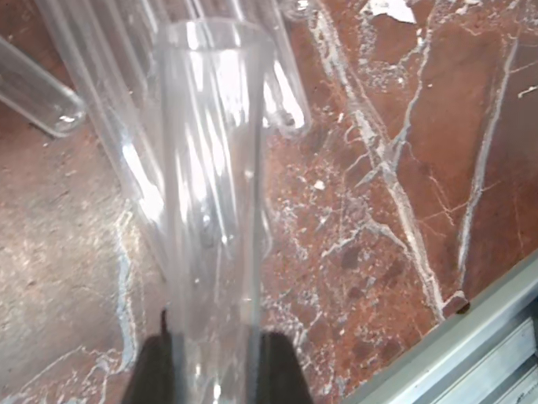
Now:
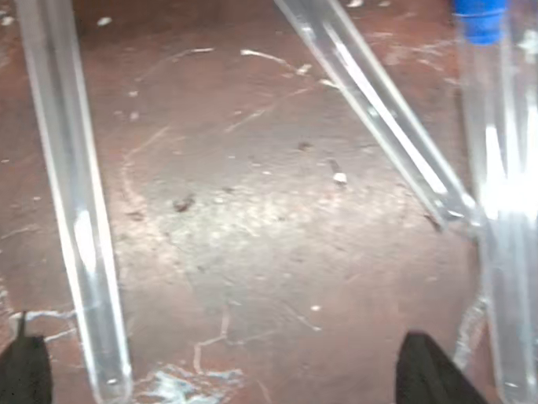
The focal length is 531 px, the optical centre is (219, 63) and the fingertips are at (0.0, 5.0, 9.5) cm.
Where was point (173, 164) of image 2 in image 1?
out of view
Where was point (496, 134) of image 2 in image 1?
[87, 9]
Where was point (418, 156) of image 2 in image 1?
out of view
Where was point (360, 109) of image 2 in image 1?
out of view
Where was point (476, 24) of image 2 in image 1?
out of view
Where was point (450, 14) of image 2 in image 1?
out of view
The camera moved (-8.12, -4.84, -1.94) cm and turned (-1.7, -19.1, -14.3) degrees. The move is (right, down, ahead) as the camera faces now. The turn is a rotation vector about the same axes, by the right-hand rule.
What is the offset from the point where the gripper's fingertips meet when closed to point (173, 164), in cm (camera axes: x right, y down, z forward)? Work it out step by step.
Match in image 1: out of view, so can't triangulate
Depth by eye ≈ 18.3 cm
Right of the camera ≈ -1.6 cm
Down from the camera ≈ 3.3 cm
From the fingertips = (right, down, depth) − fingertips = (-1.6, 3.3, 18.3) − (0.0, 5.0, 9.5) = (-1.6, -1.7, 8.8) cm
Between the fingers? no
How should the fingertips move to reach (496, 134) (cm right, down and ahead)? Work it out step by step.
Match in image 1: (87, 9)
Lens distortion: small
Without the rotation = (87, 9) rotated by (1.7, 19.1, 14.3) degrees = (284, -14)
Parallax in x = 284 − 496 = -212 px
Pixels from centre = 284 − 219 = 65 px
Depth = (focal length × move right − pixels from centre × move ahead) ÷ parallax = (531 × (-8.12) − 65 × (-1.94)) ÷ (-212) = (-4311.72 − (-126.1)) ÷ (-212) = -4185.62 ÷ (-212) = 19.7 cm
Right of the camera = (x − centre x) × depth ÷ focal length = (496 − 219) × 19.7 ÷ 531 = 10.3 cm
Down from the camera = (y − centre y) × depth ÷ focal length = (134 − 63) × 19.7 ÷ 531 = 2.6 cm
From the fingertips = (right, down, depth) − fingertips = (10.3, 2.6, 19.7) − (0.0, 5.0, 9.5) = (10.3, -2.4, 10.2) cm
Between the fingers? no
